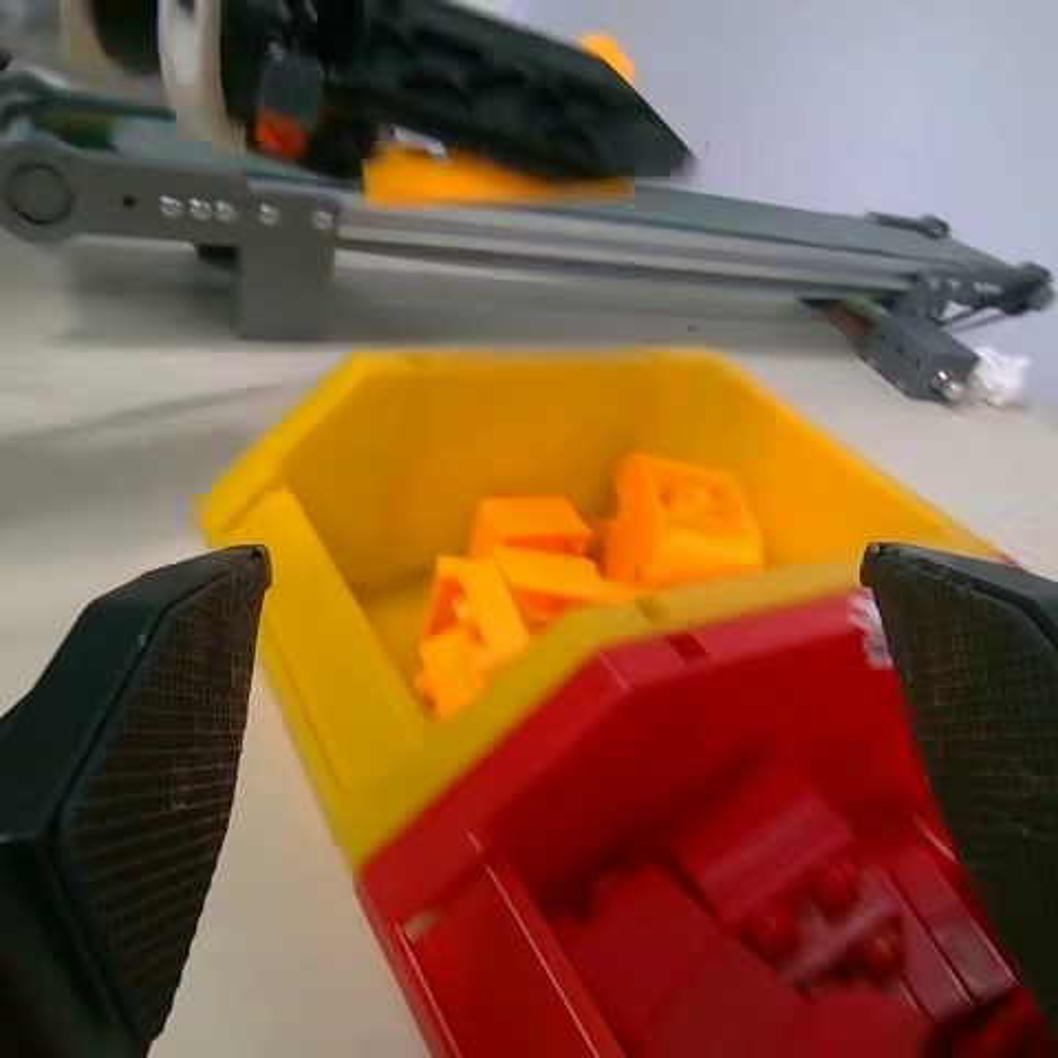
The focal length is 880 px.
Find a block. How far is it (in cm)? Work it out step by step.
Location: (541, 523)
Edges: (474, 527), (586, 525)
Span in pixels = √((586 - 474)² + (527 - 525)²) = 112 px
Actual span ≈ 3.5 cm
Depth = focal length × actual span / span in pixels = 880 × 3.5 / 112 = 27.5 cm
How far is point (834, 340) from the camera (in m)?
0.623
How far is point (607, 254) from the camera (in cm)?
47.9
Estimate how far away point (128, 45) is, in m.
0.216
